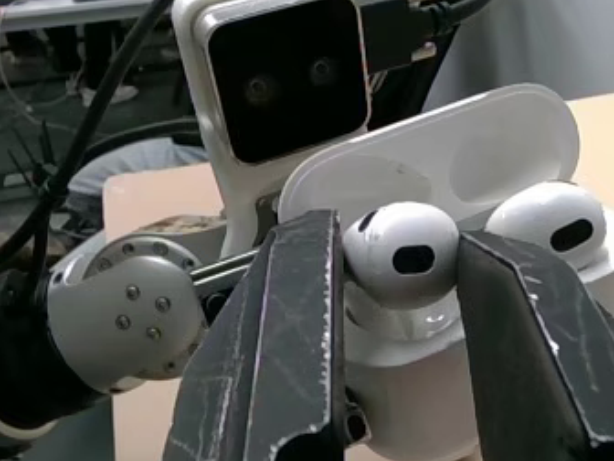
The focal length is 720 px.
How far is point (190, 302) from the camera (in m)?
0.25
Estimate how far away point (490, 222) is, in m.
0.15
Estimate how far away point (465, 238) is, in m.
0.10
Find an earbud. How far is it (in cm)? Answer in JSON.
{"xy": [401, 247], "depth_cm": 9.9}
